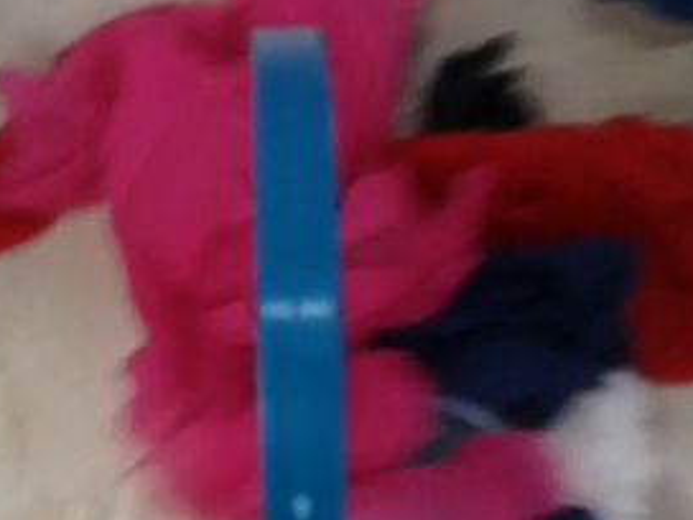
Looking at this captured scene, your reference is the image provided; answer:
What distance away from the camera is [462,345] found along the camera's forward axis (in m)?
0.258

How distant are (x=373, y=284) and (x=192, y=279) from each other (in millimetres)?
35

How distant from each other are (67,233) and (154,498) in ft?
0.196

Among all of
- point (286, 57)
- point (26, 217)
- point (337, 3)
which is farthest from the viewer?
point (26, 217)

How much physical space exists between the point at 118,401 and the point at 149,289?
0.033 meters

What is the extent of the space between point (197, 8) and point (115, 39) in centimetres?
1.8

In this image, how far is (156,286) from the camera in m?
0.255

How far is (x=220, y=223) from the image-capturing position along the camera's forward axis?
0.249 meters

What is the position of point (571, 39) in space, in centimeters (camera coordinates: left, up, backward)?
(-4.9, 4.8, -27.8)

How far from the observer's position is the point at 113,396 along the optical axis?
0.901 feet

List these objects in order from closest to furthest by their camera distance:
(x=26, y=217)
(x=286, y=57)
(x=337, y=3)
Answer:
(x=286, y=57) < (x=337, y=3) < (x=26, y=217)

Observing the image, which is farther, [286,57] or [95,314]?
[95,314]

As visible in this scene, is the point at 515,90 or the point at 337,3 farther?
the point at 515,90

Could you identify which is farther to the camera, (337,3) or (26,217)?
(26,217)

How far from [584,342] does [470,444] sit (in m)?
0.037

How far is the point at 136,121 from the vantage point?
9.80 inches

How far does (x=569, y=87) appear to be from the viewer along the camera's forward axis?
0.912 ft

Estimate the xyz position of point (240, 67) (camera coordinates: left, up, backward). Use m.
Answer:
(0.020, 0.037, -0.246)

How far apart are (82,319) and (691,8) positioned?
0.473 feet

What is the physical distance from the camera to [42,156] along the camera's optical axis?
261 mm

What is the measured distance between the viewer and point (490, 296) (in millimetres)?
261

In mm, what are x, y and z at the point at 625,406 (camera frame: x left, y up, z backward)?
(-57, -30, -264)

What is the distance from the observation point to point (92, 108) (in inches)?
10.19
